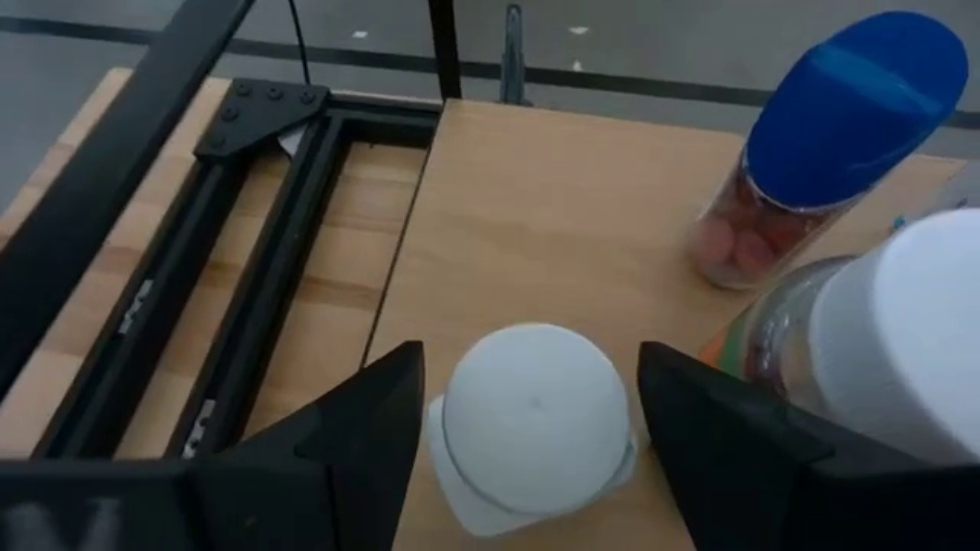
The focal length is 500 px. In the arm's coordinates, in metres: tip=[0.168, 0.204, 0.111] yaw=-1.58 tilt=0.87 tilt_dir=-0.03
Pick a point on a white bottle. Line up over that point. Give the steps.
White bottle: pixel (532, 444)
Going straight down, the gripper lands at: (539, 366)
Error right in the image ≈ -0.003 m
Error up in the image ≈ -0.018 m
Image right, in the arm's axes = (cos(yaw), sin(yaw)) = (cos(-1.58), sin(-1.58)) = (-0.009, -1.000)
Image up, in the arm's axes = (-sin(yaw), cos(yaw)) = (1.000, -0.009)
Move = error right × image right + error up × image up = -0.003 × (-0.009, -1.000) + (-0.018) × (1.000, -0.009) = (-0.018, 0.003) m
New position = tip + move = (0.168, 0.204) + (-0.018, 0.003) = (0.150, 0.207) m
Length of the move = √((-0.018)² + 0.003²) = 0.018 m
Lined up before moving (within 0.02 m)? 0.018 < 0.02, so yes
